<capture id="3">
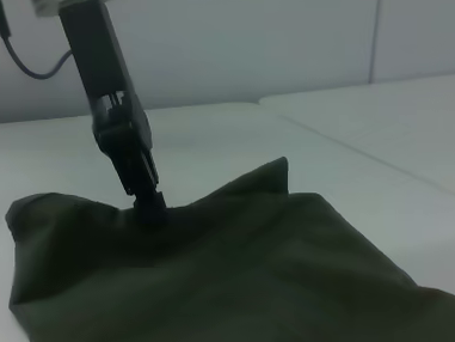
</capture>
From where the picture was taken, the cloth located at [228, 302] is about 440 millimeters away.
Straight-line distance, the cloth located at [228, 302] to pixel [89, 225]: 115 millimeters.
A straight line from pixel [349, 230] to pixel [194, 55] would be 417 millimeters long.
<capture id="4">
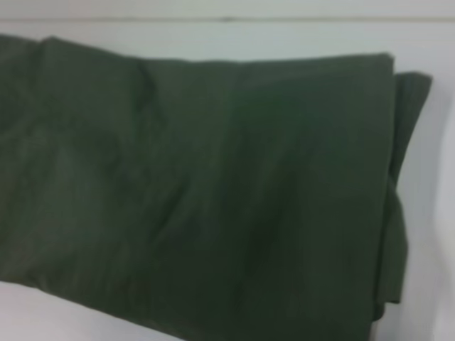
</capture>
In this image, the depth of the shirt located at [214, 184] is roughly 291 millimeters.
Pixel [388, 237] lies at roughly 244 millimeters from the camera.
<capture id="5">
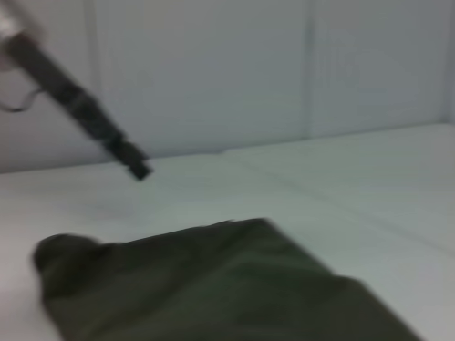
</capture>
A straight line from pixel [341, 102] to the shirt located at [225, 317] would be 722 millimeters long.
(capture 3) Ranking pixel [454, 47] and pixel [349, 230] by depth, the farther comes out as pixel [454, 47].
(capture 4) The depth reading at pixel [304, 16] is 366 millimeters.
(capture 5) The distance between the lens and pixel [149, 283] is 470 millimeters.
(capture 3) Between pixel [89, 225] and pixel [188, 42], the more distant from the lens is pixel [188, 42].
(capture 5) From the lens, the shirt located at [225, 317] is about 426 millimeters away.
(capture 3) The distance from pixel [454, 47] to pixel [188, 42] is 413 millimeters.
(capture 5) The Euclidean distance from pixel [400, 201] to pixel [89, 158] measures 470 millimeters.
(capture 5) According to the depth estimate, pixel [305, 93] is 1021 millimeters from the camera.
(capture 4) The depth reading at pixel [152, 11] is 438 millimeters.
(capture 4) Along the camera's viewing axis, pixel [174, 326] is 255 millimeters out.
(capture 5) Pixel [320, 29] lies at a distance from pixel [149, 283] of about 674 millimeters.
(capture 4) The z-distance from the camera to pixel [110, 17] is 458 millimeters.
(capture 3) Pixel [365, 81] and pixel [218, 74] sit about 227 millimeters from each other.
